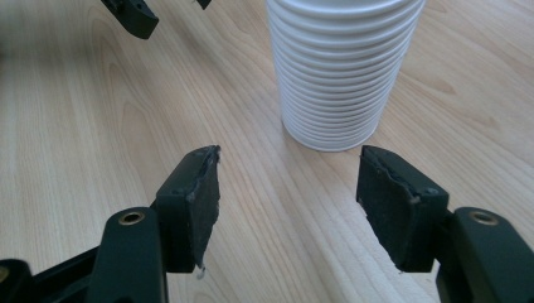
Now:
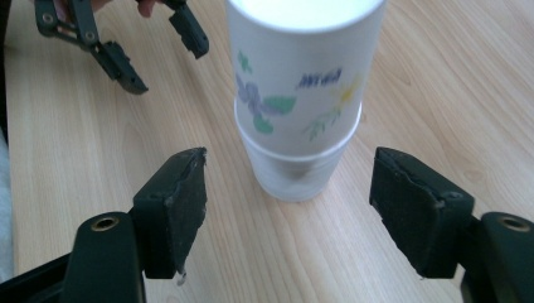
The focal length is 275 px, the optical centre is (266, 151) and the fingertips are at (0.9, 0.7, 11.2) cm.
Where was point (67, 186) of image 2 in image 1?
[57, 179]
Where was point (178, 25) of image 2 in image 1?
out of view
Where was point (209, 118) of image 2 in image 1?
[221, 80]
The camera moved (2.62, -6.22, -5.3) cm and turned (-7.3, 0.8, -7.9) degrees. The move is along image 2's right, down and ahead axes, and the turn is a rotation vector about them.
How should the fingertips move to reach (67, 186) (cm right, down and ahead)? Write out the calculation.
In image 1: (57, 179)
Lens distortion: small
With the camera's turn undone = (57, 179) rotated by (7.3, -0.8, 7.9) degrees = (51, 114)
Disparity in y = 114 − 186 = -72 px
Pixels from centre = 114 − 151 = -37 px
Depth = (focal length × move down − pixels from centre × move ahead) / disparity = (275 × (-6.22) − (-37) × (-5.3)) / (-72) = (-1710.5 − 196.1) / (-72) = -1906.6 / (-72) = 26.5 cm
Right of the camera ≈ -19.4 cm
Down from the camera ≈ 3.4 cm
From the fingertips = (right, down, depth) − fingertips = (-19.4, 3.4, 26.5) − (0.9, 0.7, 11.2) = (-20.3, 2.7, 15.3) cm
Would the fingertips close on that exact spot? no
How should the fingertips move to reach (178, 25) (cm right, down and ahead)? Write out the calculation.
In image 1: out of view, so can't triangulate
Depth by eye ≈ 23.4 cm
Right of the camera = (x − centre x) × depth / focal length = (178 − 266) × 23.4 / 275 = -7.5 cm
Down from the camera = (y − centre y) × depth / focal length = (25 − 151) × 23.4 / 275 = -10.7 cm
From the fingertips = (right, down, depth) − fingertips = (-7.5, -10.7, 23.4) − (0.9, 0.7, 11.2) = (-8.4, -11.4, 12.2) cm
Would the fingertips close on that exact spot? no
